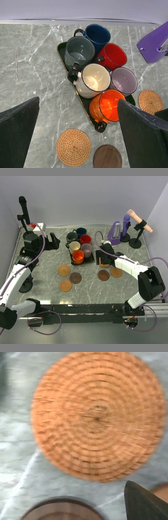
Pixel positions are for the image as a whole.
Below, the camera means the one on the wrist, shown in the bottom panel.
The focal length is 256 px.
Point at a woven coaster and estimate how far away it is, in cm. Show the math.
Position in the image: (98, 412)
Edges: (32, 401), (164, 425)
Size in the image = sqrt((164 - 32)^2 + (425 - 401)^2) = 134 px
Real size: about 10.7 cm
Distance = focal length * real size / size in the image = 256 * 10.7 / 134 = 20.4 cm
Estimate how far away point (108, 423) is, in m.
0.20
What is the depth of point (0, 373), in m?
0.20
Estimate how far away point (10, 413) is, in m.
0.21
